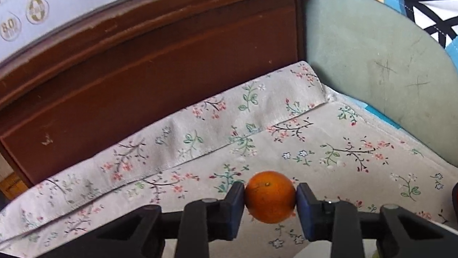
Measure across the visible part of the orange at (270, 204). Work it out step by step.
True size ≈ 2.7 cm
Opposite edges: (270, 171), (270, 223)
Size in pixels = 223 - 171 = 52 px
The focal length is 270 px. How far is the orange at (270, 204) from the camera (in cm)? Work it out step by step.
Depth = focal length · true size / size in pixels = 270 · 2.7 / 52 = 14.0 cm
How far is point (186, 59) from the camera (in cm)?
29.9
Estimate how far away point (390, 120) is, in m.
0.324
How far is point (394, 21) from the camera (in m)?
0.262
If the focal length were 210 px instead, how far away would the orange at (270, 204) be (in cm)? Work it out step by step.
Depth = focal length · true size / size in pixels = 210 · 2.7 / 52 = 10.9 cm
